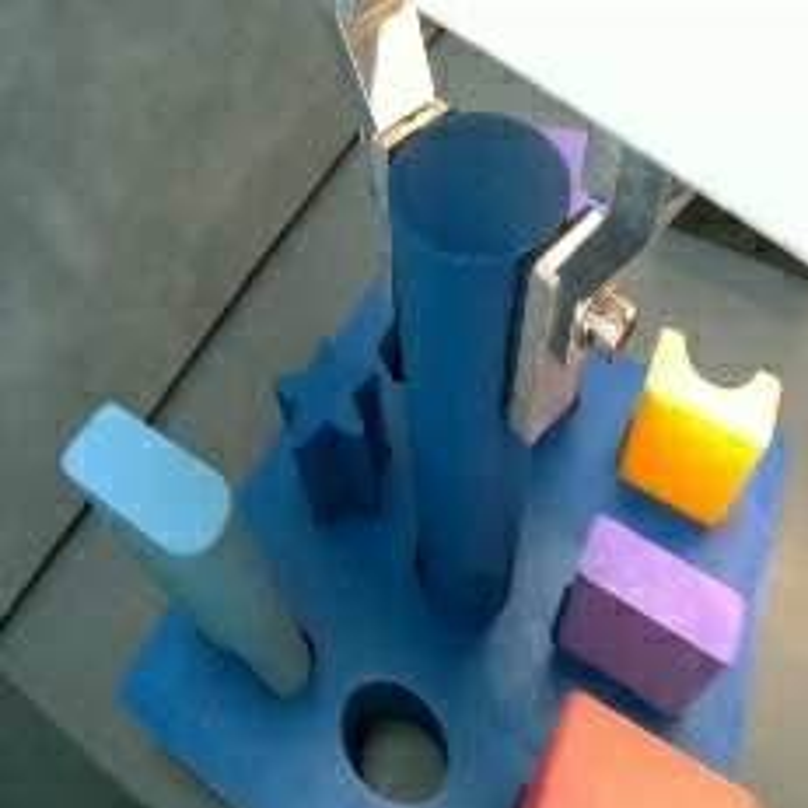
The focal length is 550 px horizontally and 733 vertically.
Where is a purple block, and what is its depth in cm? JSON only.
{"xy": [638, 613], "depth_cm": 18.3}
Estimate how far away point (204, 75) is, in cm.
37.8
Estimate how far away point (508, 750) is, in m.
0.211
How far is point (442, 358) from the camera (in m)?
0.133
